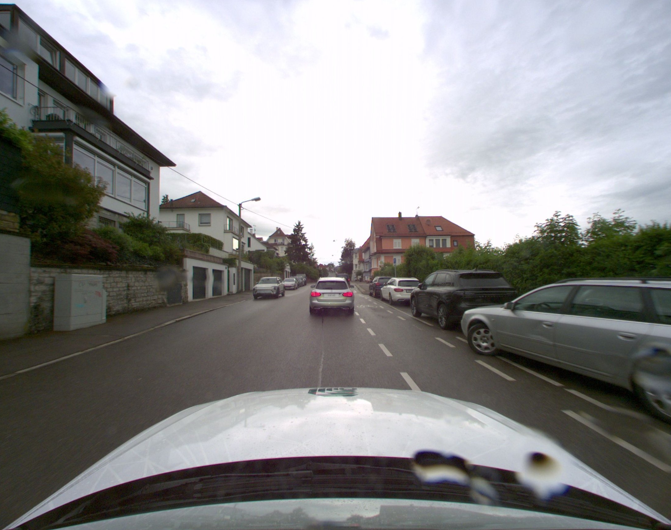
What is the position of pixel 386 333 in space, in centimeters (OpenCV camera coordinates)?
(132, 176, 768)

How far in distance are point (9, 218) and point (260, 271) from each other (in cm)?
2859

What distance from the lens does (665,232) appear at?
6681 mm

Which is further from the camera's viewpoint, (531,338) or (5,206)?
(5,206)

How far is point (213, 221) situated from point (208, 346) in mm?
37623

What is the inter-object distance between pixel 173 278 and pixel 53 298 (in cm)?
697

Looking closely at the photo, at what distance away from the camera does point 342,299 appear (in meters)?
10.9

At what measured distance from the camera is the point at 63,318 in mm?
8598

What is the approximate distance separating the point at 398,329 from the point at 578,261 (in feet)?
18.5

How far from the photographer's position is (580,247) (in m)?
8.94

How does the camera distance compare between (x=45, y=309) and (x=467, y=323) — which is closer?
(x=467, y=323)

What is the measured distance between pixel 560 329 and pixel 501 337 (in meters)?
1.12

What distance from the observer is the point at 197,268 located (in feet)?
64.1

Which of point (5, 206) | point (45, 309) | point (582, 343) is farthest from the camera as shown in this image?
point (45, 309)

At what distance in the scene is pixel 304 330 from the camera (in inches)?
324

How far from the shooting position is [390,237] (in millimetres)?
55170

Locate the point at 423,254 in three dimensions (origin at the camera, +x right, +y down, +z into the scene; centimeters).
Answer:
(721, -82, 2468)

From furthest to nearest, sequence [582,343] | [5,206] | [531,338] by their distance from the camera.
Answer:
[5,206]
[531,338]
[582,343]

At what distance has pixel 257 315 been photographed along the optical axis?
11851mm

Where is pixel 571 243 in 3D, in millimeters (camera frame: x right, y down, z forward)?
(7317, -655, 9469)

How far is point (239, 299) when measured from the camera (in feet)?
68.8

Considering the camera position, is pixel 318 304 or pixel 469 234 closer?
pixel 318 304

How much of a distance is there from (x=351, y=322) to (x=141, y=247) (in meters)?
11.3
